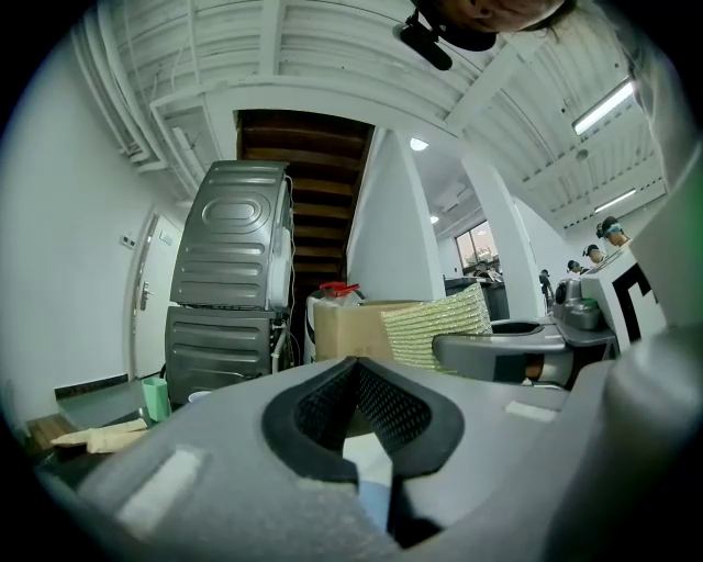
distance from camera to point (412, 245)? The depth is 1019 mm.
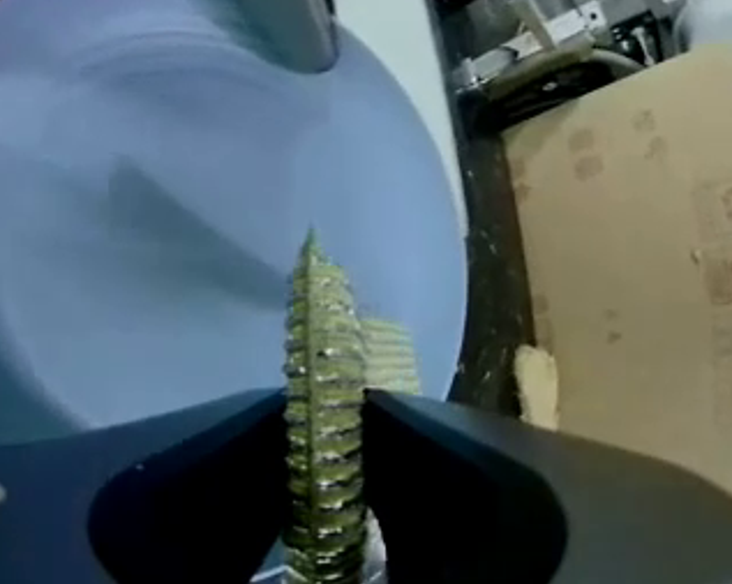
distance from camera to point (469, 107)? The depth is 361 mm.
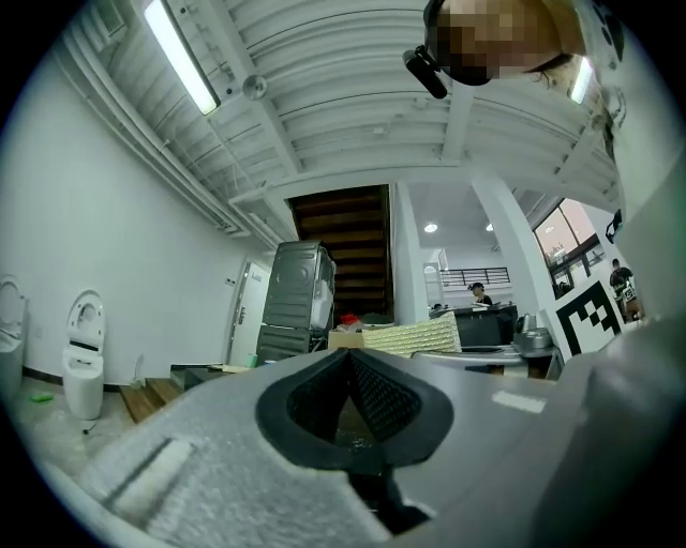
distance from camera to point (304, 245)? The depth is 1548 mm.
